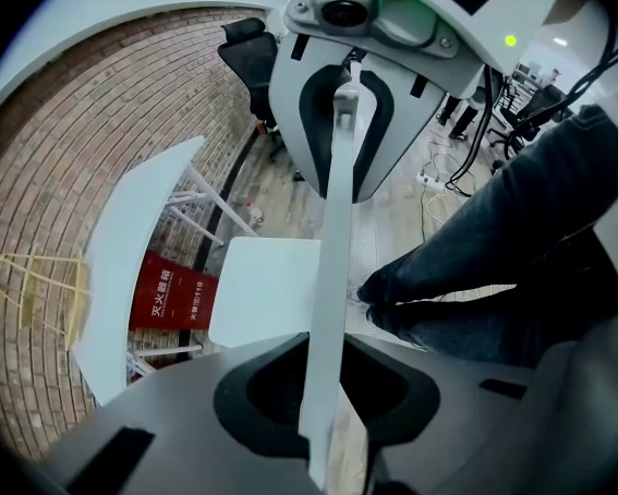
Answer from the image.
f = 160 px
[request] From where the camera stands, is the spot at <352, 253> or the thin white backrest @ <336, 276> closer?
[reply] thin white backrest @ <336, 276>
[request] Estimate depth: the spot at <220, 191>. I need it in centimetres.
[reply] 125
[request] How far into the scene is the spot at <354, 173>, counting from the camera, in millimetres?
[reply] 113
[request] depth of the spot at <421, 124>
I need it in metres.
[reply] 0.07
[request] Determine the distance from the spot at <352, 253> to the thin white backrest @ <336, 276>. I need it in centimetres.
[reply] 88
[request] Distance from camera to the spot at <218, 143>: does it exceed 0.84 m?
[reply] yep
